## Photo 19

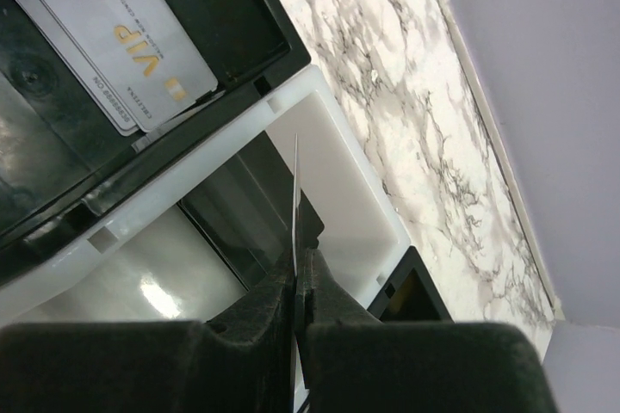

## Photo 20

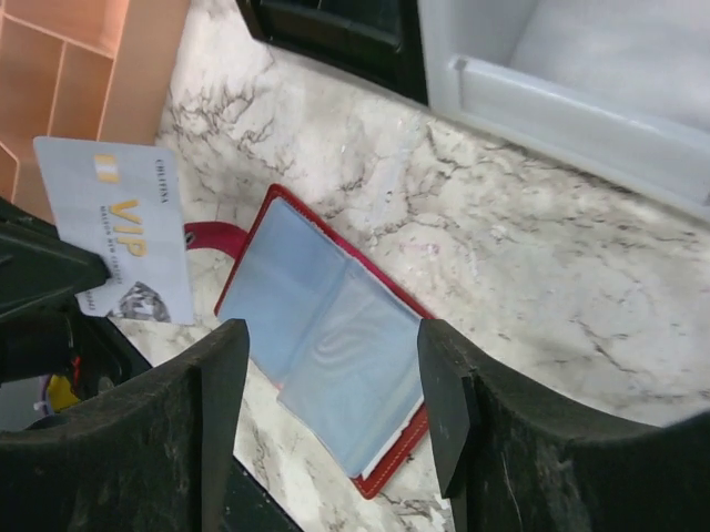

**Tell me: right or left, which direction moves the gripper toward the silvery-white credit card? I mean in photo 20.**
left

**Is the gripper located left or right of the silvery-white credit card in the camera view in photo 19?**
right

